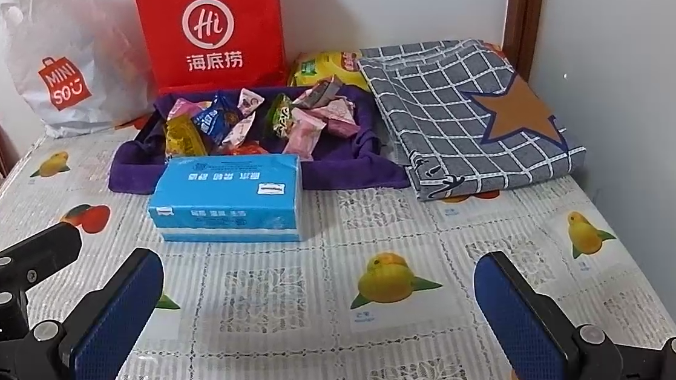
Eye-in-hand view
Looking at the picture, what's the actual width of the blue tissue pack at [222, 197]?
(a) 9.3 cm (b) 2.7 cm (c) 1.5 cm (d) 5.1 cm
(a)
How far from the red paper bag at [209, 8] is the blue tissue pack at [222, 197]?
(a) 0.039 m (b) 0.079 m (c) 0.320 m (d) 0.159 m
(c)
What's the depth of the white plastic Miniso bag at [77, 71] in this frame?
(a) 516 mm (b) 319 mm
(a)
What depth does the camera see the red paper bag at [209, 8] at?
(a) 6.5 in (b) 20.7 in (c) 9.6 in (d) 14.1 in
(b)
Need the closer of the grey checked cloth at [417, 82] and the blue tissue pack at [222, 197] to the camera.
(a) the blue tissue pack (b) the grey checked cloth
(a)
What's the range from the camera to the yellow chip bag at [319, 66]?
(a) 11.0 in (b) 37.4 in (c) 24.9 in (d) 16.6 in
(c)
